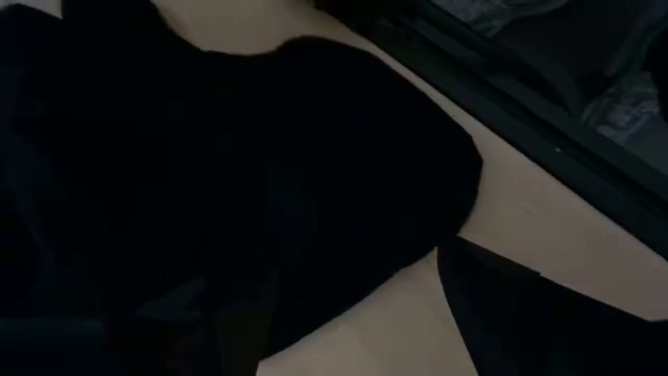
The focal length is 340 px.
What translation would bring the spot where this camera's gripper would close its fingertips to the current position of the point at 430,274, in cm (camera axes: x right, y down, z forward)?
(3.0, 1.6, 3.3)

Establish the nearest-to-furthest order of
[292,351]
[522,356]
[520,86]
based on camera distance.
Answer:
[522,356], [520,86], [292,351]

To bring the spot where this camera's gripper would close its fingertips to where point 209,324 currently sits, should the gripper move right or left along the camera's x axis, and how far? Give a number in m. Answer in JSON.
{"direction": "left", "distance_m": 0.032}

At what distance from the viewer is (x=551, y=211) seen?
12.6 centimetres

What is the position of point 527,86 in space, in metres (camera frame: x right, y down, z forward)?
(0.073, -0.040, 0.128)

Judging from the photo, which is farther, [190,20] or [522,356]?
[190,20]

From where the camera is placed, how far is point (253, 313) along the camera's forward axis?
7.8 centimetres

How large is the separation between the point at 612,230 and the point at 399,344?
0.093 meters

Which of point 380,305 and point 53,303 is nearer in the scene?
point 380,305

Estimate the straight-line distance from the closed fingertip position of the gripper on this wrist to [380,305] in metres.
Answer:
0.053

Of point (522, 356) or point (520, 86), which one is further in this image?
point (520, 86)

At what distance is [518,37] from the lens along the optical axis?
5.09 inches

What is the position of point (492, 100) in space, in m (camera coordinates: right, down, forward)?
(0.062, -0.036, 0.133)

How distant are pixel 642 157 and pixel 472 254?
80 mm

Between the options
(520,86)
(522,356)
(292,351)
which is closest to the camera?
(522,356)

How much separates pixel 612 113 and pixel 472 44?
0.056m

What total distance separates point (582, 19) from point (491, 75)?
0.117ft

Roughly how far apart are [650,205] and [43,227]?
0.971 ft

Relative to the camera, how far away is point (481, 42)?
13.4cm

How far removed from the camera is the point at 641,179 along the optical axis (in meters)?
0.115

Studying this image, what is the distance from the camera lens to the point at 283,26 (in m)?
0.170

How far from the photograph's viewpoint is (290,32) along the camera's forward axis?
0.553 ft

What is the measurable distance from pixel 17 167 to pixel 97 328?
24.8cm

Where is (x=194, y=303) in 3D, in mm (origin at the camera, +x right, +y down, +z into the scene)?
(-26, 20, 61)

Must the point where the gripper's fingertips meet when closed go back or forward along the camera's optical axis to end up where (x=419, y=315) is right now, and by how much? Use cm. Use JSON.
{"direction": "forward", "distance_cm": 3.5}

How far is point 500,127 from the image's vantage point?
5.19 inches

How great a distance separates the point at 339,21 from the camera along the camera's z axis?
159mm
